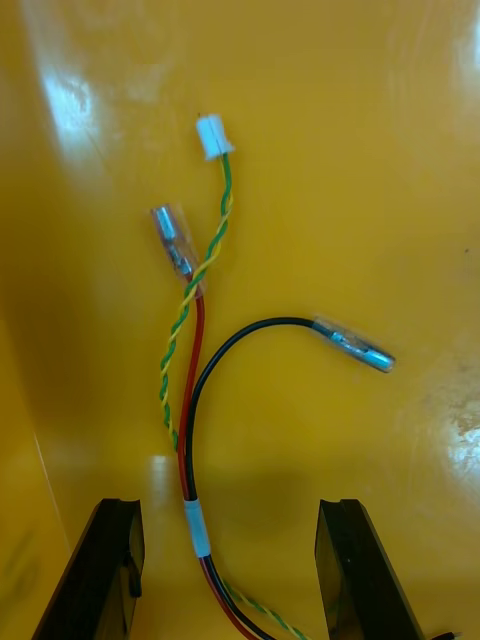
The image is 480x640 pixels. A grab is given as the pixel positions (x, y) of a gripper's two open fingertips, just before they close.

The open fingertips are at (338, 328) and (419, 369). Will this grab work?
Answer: No

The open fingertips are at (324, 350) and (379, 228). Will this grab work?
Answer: No

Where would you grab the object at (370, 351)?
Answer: [[336, 388], [396, 308]]

